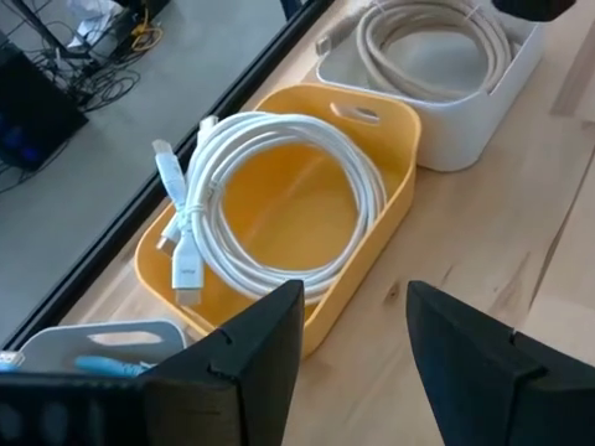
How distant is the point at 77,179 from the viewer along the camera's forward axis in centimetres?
211.1

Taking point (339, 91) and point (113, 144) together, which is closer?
point (339, 91)

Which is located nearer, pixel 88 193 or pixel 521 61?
pixel 521 61

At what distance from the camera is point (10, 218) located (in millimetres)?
2126

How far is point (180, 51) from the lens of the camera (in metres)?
2.467

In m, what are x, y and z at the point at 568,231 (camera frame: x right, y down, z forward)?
(0.191, 0.006, 0.276)

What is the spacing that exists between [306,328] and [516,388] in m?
0.200

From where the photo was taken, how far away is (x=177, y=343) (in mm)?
273

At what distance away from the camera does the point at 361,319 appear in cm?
29.7

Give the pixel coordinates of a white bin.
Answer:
(454, 92)

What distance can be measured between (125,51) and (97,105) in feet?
1.472

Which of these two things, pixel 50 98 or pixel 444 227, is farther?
pixel 50 98

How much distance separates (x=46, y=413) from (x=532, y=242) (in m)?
0.310

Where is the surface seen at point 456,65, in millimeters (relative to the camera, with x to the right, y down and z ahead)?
(157, -156, 390)

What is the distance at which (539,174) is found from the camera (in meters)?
0.306

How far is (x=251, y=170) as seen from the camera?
1.142ft

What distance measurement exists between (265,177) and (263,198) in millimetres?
20

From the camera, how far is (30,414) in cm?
3.6
